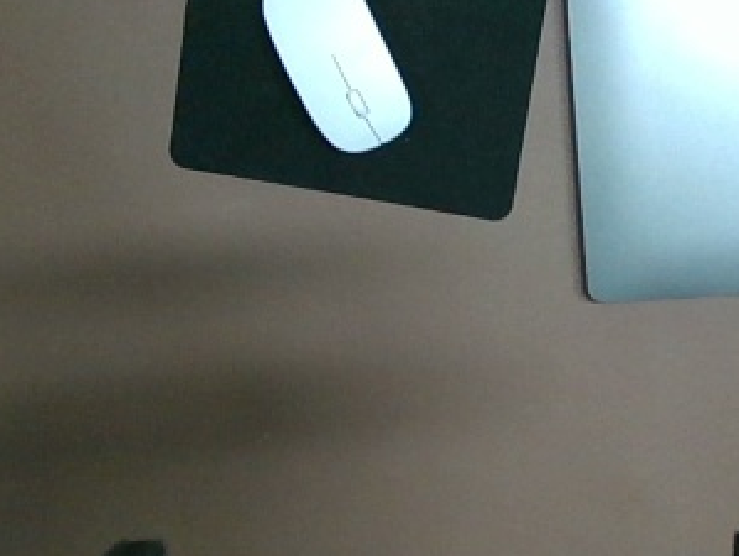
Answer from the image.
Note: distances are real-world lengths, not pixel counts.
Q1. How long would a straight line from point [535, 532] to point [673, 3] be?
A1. 330 mm.

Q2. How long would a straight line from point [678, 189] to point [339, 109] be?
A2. 200 mm.

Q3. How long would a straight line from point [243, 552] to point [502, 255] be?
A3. 252 mm.

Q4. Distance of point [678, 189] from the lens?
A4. 533 mm.

